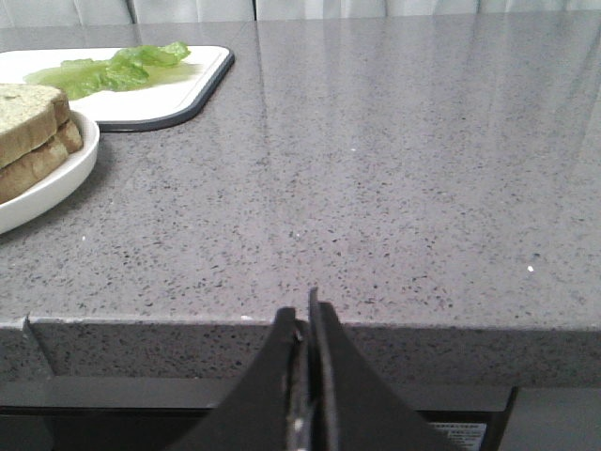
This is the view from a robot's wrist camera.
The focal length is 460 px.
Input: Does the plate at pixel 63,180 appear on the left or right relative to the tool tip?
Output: left
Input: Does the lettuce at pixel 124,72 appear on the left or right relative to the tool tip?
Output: left
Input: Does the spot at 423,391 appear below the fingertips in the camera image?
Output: yes
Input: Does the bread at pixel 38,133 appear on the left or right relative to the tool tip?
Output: left
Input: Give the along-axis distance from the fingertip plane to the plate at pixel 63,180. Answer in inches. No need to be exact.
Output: 6 in
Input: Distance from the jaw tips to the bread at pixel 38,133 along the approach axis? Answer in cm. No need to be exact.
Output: 19 cm
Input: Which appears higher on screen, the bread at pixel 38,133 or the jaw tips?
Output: the bread at pixel 38,133
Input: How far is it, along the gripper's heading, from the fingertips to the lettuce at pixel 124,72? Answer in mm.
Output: 361 mm
